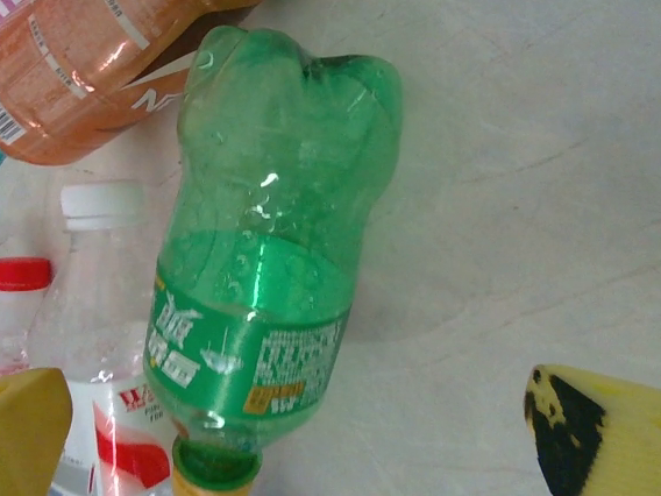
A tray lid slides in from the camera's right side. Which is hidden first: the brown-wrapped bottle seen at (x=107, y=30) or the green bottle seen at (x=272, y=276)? the green bottle
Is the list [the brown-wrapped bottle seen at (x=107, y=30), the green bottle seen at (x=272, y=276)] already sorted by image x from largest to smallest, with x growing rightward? no
